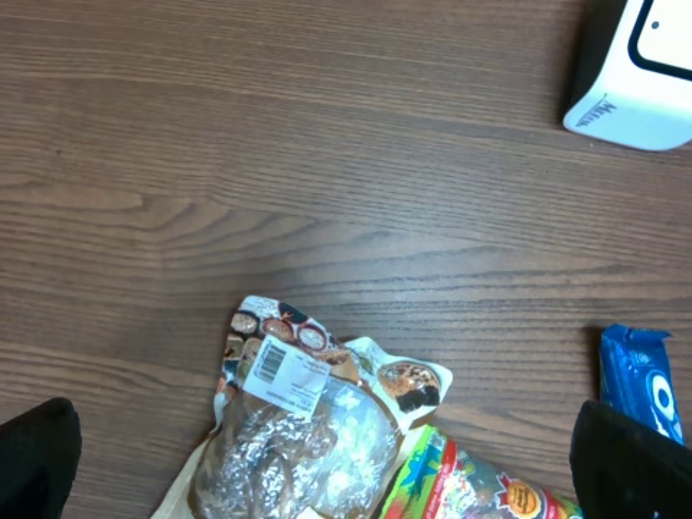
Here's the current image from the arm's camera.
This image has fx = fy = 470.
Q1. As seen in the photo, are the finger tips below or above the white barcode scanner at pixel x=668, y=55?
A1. below

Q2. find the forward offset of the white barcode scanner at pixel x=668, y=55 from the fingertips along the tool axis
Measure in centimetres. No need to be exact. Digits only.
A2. 25

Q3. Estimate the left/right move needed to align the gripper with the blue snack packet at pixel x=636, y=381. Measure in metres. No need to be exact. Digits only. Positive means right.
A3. +0.21

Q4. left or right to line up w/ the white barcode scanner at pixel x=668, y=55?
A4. right

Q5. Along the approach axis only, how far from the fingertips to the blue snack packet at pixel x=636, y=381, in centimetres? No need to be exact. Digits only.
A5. 18

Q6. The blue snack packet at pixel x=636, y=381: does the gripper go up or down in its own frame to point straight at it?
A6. down

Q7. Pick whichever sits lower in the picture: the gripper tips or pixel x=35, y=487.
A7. pixel x=35, y=487

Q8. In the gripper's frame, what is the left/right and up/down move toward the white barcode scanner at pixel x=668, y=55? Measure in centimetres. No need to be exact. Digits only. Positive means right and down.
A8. +22, -6

